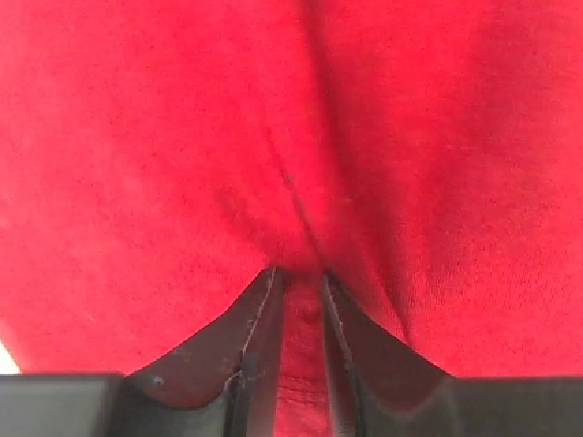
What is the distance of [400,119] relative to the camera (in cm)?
11.6

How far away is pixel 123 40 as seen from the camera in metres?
0.118

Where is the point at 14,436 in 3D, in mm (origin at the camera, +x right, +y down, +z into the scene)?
(-16, 13, 31)

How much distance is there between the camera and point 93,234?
14.8cm

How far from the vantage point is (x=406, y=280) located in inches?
5.40

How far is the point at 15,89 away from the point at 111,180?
0.102 ft

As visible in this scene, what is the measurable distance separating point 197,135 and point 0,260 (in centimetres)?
8.4

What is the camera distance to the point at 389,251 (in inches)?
5.24

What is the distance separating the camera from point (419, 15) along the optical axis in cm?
10.6

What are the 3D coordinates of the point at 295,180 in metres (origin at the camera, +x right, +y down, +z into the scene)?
(0.001, -0.009, 0.126)

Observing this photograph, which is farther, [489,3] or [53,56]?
[53,56]

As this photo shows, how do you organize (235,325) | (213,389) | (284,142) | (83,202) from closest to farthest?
(213,389)
(235,325)
(284,142)
(83,202)

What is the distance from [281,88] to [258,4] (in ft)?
0.057

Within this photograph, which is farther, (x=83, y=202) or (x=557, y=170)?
(x=83, y=202)

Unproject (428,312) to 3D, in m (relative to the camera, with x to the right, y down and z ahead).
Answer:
(0.036, 0.025, 0.142)

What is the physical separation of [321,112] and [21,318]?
0.129 m

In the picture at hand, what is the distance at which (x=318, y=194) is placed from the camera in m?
0.127

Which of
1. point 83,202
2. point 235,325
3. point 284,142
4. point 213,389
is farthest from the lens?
point 83,202

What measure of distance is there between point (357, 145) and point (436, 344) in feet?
0.209

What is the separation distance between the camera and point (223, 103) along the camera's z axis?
0.121 m

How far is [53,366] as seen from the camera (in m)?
0.189

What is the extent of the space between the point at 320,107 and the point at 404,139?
0.066 ft

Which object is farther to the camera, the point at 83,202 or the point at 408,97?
the point at 83,202
